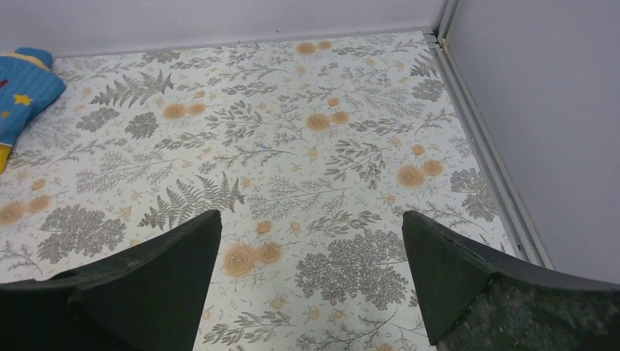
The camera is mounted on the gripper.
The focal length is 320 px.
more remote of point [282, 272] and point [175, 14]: point [175, 14]
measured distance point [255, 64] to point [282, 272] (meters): 0.42
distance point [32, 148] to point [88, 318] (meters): 0.66
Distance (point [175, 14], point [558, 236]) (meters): 0.76
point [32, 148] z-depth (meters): 0.55
